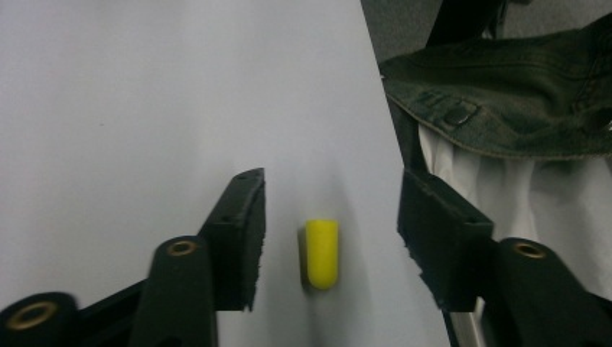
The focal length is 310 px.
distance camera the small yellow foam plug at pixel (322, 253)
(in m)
Somewhere near 0.117 metres.
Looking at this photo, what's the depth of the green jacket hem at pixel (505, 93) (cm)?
Roughly 29.1 centimetres.
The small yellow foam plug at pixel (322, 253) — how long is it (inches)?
Approximately 1.0 inches.
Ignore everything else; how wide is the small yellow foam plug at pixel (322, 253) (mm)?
Somewhere near 12 millimetres.
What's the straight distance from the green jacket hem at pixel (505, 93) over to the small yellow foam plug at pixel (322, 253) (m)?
They're about 0.272 metres apart.
